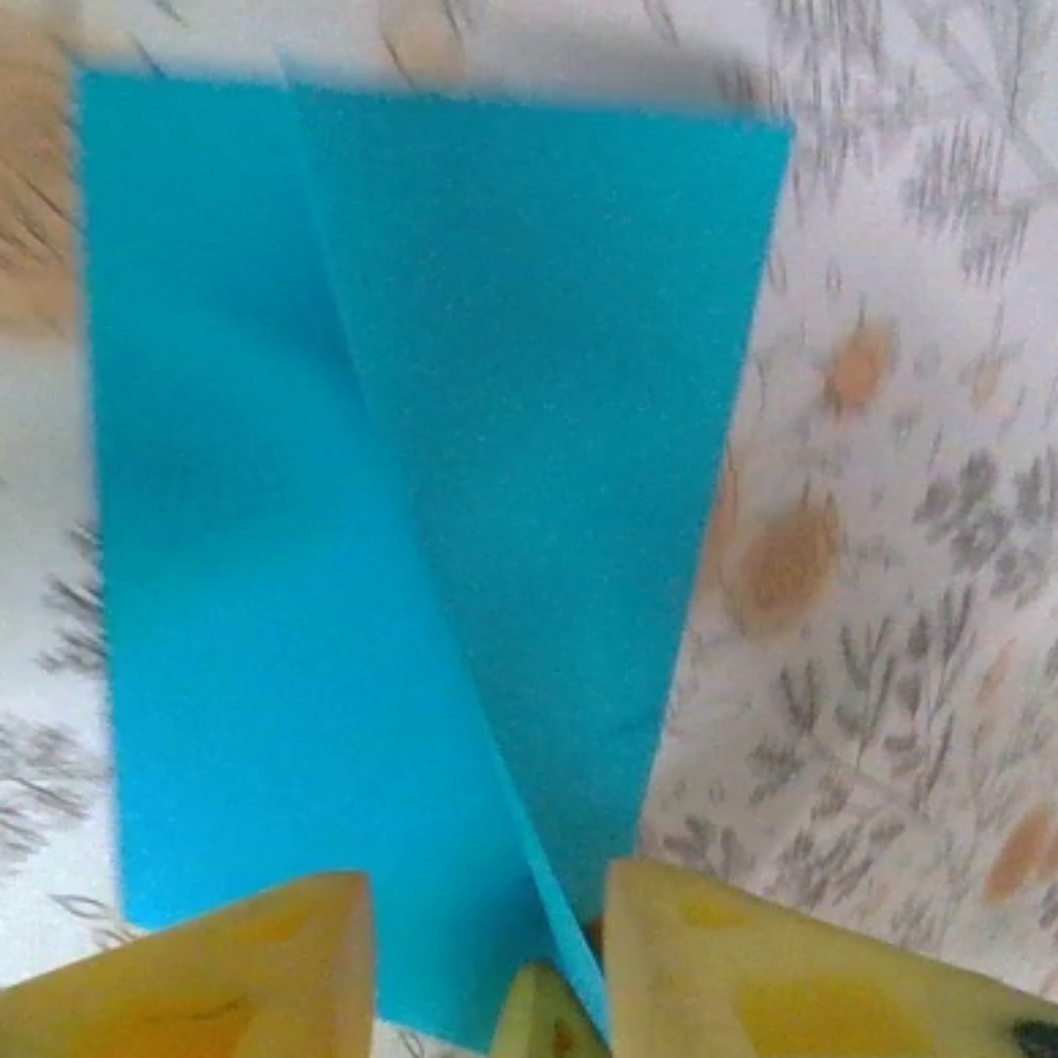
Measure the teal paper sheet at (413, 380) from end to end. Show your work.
Actual span ~ 10.4 cm
Endpoints: (374, 882), (435, 98)
Span in pixels = sqrt((435 - 374)**2 + (882 - 98)**2) = 786 px
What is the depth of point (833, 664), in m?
0.224
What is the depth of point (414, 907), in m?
0.159
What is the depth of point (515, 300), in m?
0.131
